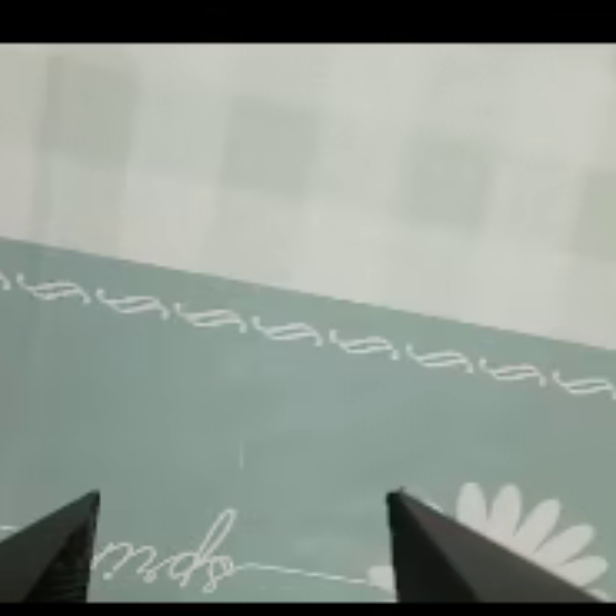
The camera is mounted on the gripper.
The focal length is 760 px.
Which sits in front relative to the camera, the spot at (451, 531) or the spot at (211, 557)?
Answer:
The spot at (451, 531).
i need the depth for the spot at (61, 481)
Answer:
About 349 mm.
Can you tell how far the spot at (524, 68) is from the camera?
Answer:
About 357 mm.
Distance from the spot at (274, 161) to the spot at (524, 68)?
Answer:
About 117 mm.
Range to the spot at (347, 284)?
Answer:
About 356 mm.
